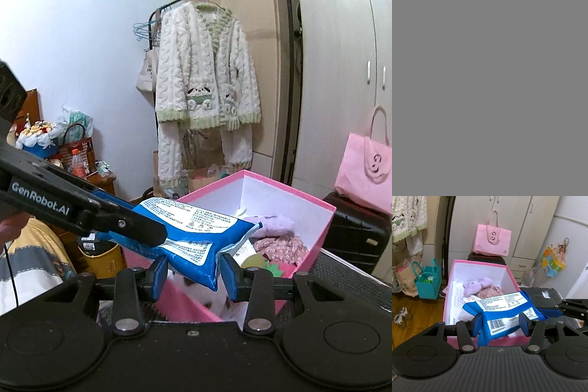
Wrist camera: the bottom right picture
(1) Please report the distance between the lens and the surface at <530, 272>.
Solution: 1.312 meters
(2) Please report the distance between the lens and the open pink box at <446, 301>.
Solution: 0.246 meters
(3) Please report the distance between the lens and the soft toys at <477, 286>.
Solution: 0.373 meters
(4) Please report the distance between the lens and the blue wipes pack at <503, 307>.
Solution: 0.174 meters
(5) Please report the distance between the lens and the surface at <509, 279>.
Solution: 0.394 meters
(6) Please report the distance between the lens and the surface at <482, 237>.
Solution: 0.874 meters
